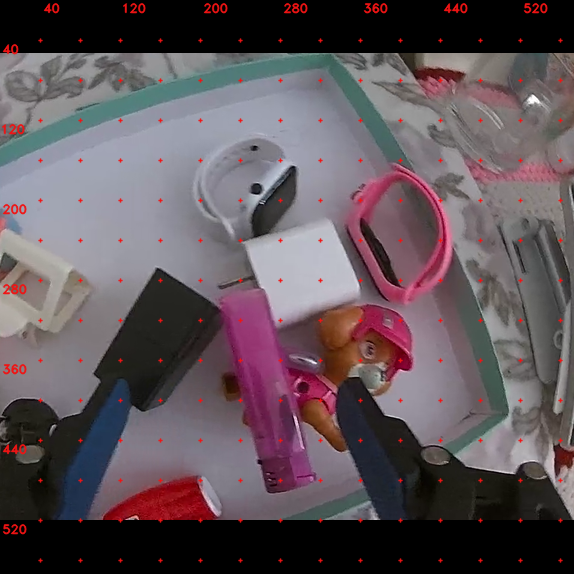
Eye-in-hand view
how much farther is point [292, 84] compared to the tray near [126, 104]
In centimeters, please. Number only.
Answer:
3.6
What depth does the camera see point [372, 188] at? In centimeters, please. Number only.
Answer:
18.2
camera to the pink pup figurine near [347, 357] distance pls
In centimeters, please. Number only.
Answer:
14.8
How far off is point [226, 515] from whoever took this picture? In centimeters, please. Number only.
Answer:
15.2
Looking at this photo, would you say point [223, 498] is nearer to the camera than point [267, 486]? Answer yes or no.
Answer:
no
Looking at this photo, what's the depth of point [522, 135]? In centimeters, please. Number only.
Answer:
18.8
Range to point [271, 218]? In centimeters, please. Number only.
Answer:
17.8
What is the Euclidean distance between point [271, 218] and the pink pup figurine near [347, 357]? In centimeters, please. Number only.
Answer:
7.6
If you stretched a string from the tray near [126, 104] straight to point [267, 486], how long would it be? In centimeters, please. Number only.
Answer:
20.6
